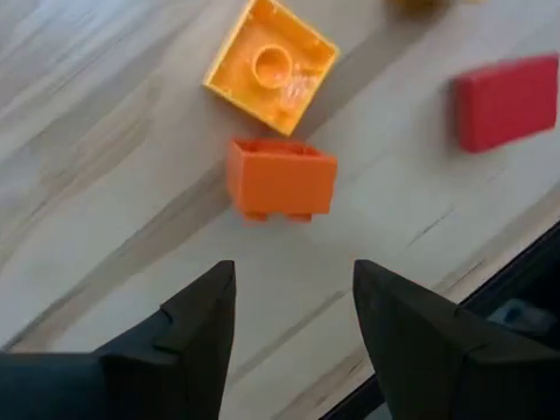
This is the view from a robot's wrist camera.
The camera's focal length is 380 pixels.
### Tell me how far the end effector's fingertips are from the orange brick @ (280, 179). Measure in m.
The orange brick @ (280, 179) is 0.031 m away.

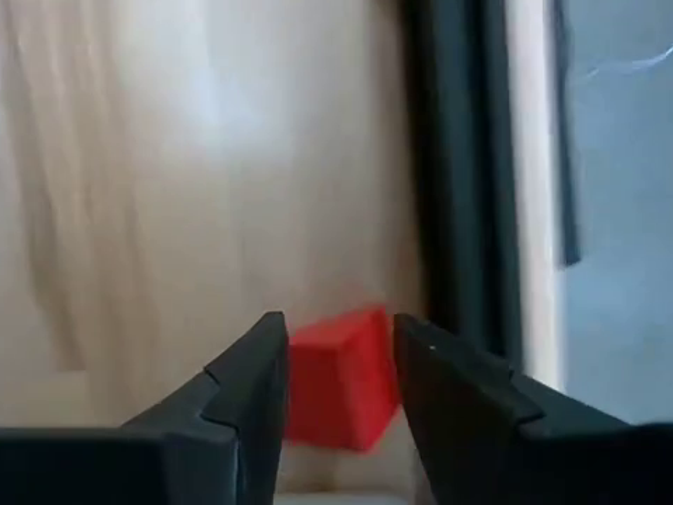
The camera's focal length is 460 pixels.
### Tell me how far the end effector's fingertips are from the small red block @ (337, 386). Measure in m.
The small red block @ (337, 386) is 0.019 m away.

